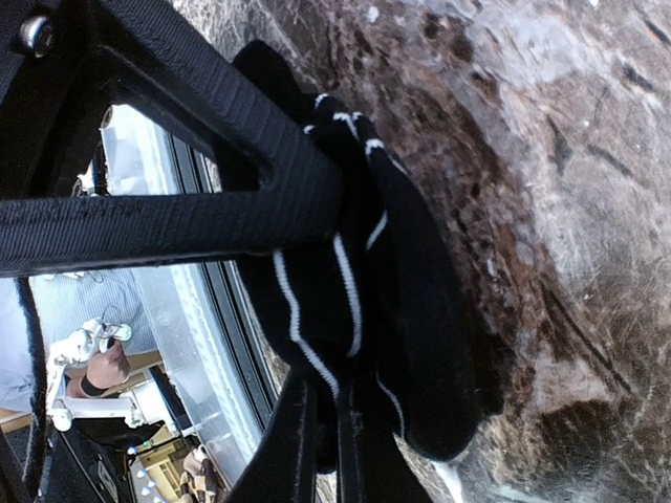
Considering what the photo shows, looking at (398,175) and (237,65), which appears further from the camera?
(237,65)

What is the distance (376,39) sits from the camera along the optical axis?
5.9 cm

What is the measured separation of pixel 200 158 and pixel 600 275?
0.149 m

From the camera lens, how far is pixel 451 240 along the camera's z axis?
2.38 inches

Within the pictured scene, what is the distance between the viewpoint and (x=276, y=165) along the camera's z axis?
0.060m

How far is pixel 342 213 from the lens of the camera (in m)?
0.069

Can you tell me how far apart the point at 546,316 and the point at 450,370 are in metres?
0.021

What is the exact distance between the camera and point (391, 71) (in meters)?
0.059

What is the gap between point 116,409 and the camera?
80.4 centimetres

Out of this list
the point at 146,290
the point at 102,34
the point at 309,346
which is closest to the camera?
the point at 102,34

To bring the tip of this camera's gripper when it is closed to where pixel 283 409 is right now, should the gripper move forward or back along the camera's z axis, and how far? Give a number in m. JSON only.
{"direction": "back", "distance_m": 0.021}

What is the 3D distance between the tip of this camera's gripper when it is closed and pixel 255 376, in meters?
0.104

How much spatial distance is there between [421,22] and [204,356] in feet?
0.801

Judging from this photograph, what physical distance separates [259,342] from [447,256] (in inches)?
4.38

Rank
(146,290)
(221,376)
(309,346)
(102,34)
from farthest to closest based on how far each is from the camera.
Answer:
1. (146,290)
2. (221,376)
3. (309,346)
4. (102,34)

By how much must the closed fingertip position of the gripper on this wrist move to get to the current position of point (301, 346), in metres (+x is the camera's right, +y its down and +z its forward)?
(-0.006, -0.011, -0.009)

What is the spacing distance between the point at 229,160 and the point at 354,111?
0.027 m

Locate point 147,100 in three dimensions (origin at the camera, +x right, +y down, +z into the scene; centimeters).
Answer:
(-3.8, -3.2, 6.5)

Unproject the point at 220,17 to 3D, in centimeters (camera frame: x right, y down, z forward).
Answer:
(-3.6, -8.1, 10.2)

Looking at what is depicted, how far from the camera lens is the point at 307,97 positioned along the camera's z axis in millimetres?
79

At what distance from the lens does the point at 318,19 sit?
0.069 metres

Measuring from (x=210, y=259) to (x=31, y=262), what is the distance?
0.030m

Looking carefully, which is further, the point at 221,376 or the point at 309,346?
the point at 221,376

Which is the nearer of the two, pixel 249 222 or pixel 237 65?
pixel 249 222

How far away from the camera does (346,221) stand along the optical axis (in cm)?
7.0

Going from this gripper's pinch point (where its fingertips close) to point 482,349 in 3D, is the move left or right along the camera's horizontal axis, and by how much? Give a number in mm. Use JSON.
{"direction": "right", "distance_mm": 28}

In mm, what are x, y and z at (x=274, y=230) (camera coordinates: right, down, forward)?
(-9, -4, 60)
